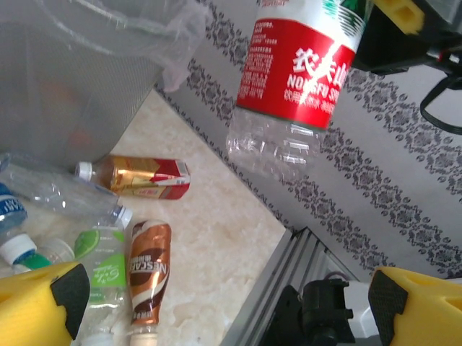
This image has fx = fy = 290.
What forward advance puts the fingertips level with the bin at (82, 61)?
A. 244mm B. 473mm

A

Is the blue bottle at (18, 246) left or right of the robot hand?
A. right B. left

B

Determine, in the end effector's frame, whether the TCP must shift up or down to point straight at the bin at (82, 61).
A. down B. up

B

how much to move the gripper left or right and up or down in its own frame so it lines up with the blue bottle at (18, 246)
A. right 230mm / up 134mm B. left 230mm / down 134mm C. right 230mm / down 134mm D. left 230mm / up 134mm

B

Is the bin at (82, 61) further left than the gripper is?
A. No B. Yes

B

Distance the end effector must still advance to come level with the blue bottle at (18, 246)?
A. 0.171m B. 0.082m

A

